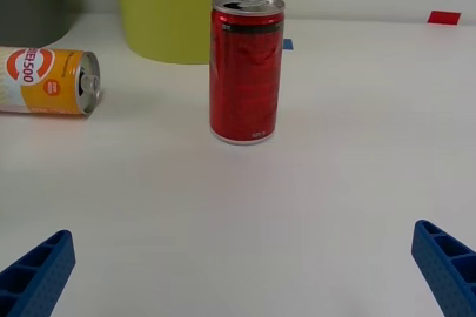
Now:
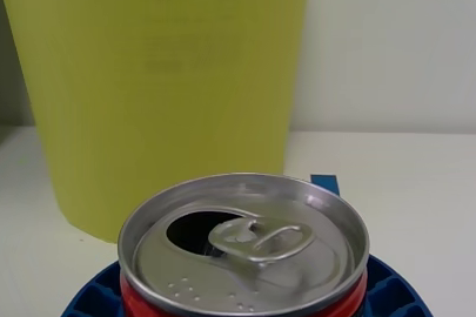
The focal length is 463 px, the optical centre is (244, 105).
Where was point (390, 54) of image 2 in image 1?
out of view
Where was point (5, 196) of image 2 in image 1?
[96, 47]
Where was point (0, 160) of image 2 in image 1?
[81, 31]
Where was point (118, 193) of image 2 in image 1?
[173, 34]
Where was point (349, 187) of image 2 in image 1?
[299, 44]
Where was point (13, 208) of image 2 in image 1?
[104, 51]
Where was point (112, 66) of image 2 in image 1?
out of view
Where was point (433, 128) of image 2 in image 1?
[357, 18]
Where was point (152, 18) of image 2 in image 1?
out of view
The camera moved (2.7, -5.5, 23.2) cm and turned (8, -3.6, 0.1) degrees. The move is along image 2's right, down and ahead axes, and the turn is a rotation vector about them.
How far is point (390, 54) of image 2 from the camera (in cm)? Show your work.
In image 1: out of view, so can't triangulate
Estimated depth ≈ 40.4 cm
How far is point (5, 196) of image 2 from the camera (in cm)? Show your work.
In image 1: (96, 47)
Lens distortion: small
With the camera's turn undone = (96, 47) rotated by (-8, 3.6, -0.1) degrees = (128, 113)
Shift in x = 128 - 5 = 123 px
Pixels from centre = 128 - 244 = -116 px
Depth = (focal length × move right - pixels from centre × move ahead) / shift = (463 × 2.7 - (-116) × 23.2) / 123 = (1250.1 - (-2691.2)) / 123 = 3941.3 / 123 = 32.0 cm
